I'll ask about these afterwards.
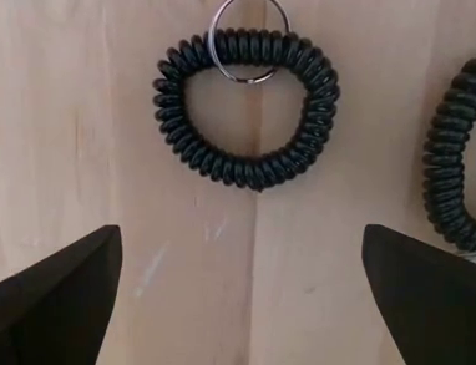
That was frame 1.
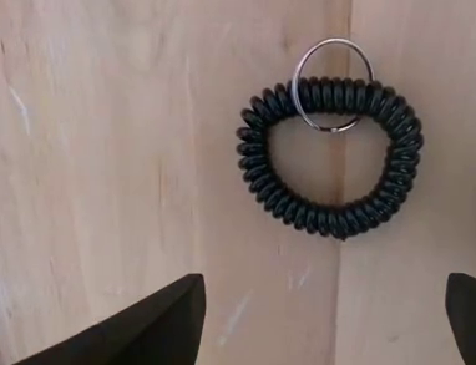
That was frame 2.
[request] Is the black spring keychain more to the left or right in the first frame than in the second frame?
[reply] Left.
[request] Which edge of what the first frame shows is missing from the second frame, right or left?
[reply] Right.
